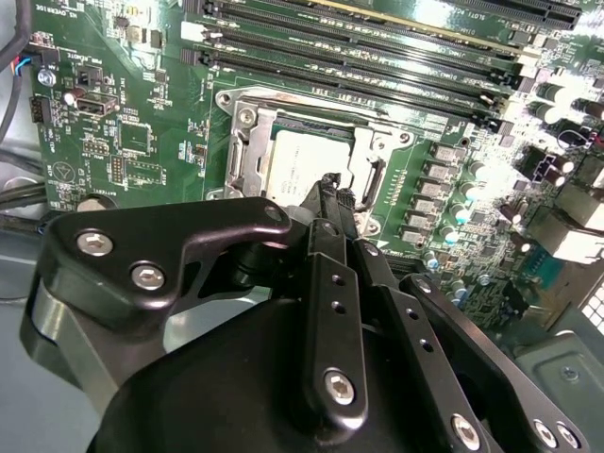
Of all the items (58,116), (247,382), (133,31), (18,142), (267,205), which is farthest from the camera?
(18,142)

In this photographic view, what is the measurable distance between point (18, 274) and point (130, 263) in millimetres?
200

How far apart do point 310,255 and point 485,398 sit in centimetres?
5.5

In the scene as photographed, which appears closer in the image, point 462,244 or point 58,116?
point 58,116

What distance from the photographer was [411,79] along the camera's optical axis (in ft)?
0.588

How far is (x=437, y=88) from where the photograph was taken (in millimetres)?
181

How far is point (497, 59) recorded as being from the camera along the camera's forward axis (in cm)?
17.2

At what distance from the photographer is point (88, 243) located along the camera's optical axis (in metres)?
0.072

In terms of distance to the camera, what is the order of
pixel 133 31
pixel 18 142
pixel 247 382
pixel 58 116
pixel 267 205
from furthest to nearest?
pixel 18 142 → pixel 58 116 → pixel 133 31 → pixel 267 205 → pixel 247 382

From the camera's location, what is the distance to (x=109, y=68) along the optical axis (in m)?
0.180

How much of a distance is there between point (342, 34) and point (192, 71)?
0.073m

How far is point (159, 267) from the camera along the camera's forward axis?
0.245 ft

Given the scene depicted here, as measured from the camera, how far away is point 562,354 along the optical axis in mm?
194

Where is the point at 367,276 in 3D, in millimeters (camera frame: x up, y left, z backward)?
(-15, -19, -109)

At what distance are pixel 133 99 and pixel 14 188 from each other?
10.5 centimetres

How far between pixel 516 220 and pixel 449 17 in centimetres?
11.2

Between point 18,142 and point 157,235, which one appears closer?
point 157,235

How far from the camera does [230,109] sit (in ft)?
0.615

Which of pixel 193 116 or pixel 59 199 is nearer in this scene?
pixel 193 116

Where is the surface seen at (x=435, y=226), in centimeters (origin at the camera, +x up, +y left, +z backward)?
(-0.1, -8.0, -22.2)

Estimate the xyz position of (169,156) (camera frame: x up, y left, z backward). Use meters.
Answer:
(0.037, 0.071, -0.202)

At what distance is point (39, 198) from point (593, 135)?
0.303 meters

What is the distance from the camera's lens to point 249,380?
66 millimetres
